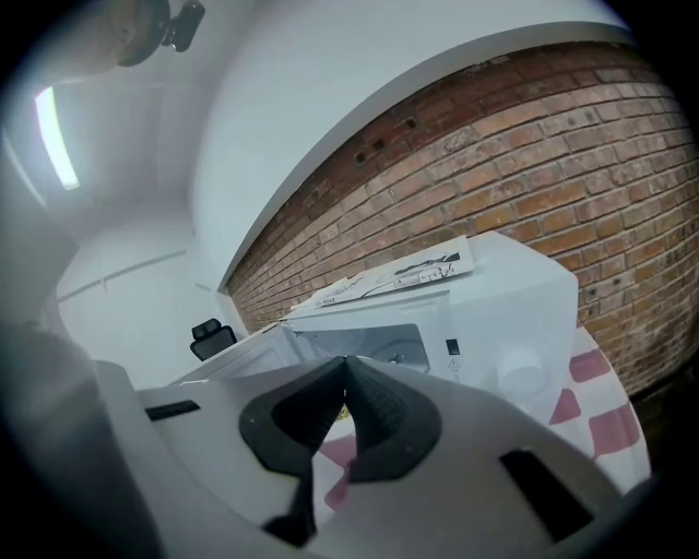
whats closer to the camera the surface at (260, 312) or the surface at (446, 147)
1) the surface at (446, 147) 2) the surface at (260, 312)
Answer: 1
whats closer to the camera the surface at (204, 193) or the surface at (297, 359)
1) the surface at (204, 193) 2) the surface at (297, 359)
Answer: 2
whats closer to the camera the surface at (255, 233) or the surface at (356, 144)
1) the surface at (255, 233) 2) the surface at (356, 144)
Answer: 2
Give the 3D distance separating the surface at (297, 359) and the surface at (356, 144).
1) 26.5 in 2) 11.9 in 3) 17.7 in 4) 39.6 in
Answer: 1
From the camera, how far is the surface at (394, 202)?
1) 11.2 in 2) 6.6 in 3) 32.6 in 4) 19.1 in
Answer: 4
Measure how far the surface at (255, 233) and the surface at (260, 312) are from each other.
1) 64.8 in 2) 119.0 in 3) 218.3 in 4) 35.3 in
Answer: 4
